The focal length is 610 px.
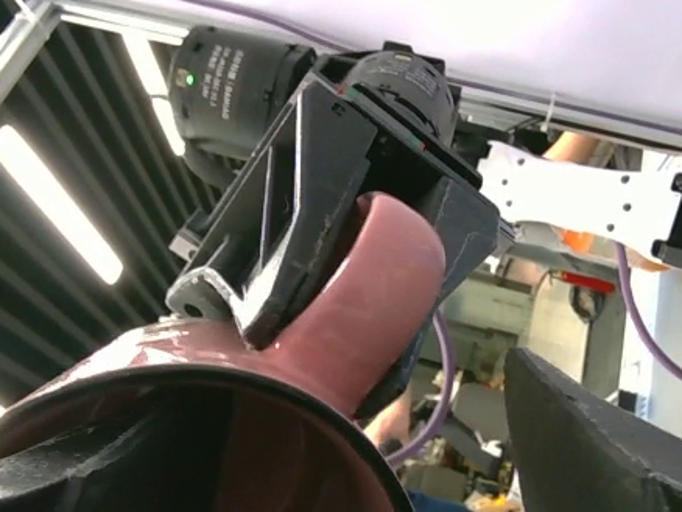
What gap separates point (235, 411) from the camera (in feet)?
0.469

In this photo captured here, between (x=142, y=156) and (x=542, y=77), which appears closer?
(x=542, y=77)

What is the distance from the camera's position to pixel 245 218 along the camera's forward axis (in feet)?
0.640

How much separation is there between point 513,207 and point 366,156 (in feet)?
1.201

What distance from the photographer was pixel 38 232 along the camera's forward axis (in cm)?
302.0

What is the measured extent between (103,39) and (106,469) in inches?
127.03

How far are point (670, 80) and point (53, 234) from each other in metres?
3.031

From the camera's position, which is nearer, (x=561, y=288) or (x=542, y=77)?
(x=542, y=77)

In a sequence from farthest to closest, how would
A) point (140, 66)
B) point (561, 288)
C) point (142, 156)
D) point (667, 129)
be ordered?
1. point (561, 288)
2. point (142, 156)
3. point (140, 66)
4. point (667, 129)

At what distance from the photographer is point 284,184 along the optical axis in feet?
0.571

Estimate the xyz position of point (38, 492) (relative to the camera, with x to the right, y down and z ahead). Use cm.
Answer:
(-3.2, 2.5, 6.6)

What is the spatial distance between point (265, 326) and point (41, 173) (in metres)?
3.066

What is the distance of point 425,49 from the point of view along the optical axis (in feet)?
2.477

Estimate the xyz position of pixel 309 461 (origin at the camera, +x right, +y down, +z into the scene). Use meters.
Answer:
(-0.007, 0.047, 0.139)

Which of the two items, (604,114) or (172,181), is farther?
(172,181)

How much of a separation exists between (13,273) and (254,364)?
10.560 feet

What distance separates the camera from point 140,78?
328.1 centimetres

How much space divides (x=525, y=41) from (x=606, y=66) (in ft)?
0.320

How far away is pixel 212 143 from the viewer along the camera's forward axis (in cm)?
27.7

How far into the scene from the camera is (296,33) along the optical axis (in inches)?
31.40

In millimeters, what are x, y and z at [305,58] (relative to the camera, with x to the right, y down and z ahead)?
(-15, -85, 267)

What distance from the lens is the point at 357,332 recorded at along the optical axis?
113 millimetres

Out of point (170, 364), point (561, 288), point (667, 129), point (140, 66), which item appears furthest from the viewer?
point (561, 288)
